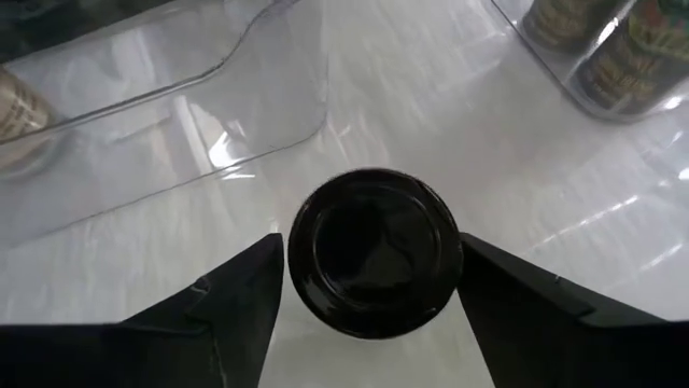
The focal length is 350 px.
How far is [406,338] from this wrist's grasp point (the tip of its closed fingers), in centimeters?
8.9

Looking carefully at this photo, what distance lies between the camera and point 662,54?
0.171 m

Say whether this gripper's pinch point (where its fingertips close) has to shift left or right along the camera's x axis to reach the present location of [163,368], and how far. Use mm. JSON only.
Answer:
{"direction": "left", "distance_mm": 34}

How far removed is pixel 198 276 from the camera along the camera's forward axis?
0.195 meters

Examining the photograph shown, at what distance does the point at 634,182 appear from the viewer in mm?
201

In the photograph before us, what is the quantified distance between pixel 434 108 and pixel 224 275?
190mm

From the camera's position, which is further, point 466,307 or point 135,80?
point 135,80

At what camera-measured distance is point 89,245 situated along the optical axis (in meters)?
0.206

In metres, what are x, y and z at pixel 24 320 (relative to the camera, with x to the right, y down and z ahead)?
(-0.176, 0.070, 0.191)

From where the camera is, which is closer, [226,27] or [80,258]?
[80,258]

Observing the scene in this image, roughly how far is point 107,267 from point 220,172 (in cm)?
8.4

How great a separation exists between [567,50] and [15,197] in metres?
0.366

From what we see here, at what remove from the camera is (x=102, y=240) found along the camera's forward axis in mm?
206

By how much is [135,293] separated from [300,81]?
16.7 cm

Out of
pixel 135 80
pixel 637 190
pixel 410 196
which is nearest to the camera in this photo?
pixel 410 196

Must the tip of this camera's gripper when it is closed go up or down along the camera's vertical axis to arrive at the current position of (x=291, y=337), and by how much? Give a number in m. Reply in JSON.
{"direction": "down", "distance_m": 0.056}

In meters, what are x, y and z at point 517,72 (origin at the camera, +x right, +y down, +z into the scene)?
(0.118, -0.082, 0.235)

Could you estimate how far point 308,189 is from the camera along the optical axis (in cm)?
21.1

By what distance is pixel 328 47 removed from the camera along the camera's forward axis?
255mm

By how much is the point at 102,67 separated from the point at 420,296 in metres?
0.289

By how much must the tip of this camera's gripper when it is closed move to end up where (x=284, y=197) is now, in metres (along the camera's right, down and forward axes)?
(-0.046, -0.016, 0.101)

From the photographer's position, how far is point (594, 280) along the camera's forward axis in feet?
0.596

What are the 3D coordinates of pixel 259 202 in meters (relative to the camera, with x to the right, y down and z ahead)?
(-0.050, 0.005, 0.210)

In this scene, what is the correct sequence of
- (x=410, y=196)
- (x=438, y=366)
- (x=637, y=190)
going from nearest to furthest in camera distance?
(x=410, y=196) < (x=438, y=366) < (x=637, y=190)

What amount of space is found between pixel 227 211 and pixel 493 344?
16.6 centimetres

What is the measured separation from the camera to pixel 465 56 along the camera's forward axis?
0.244 m
